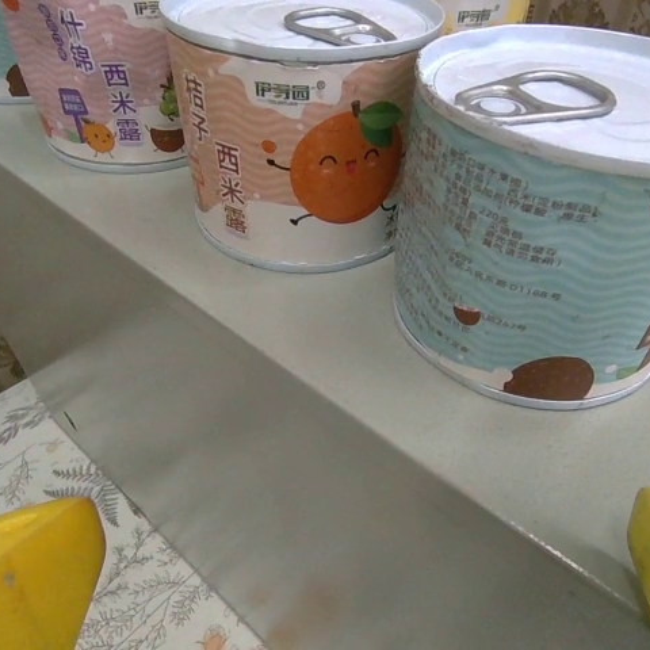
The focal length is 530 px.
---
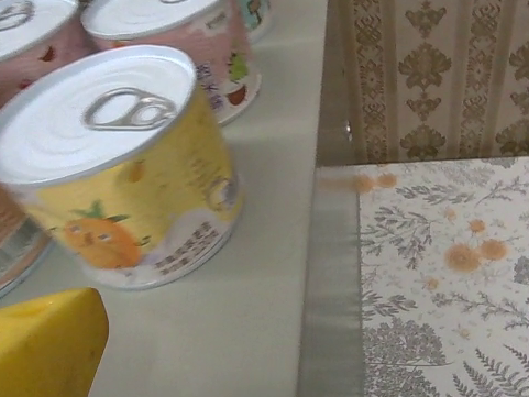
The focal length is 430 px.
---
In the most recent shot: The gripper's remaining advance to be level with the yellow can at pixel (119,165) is 4.3 cm.
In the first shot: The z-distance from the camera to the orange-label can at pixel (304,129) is 12.6 cm.
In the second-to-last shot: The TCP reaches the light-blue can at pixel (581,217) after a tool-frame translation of 3.7 cm right, 4.9 cm up and 2.1 cm forward.
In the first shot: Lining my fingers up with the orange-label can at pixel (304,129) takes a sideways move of 1.4 cm left.
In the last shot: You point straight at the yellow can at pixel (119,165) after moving 5.8 cm left and 1.2 cm up.
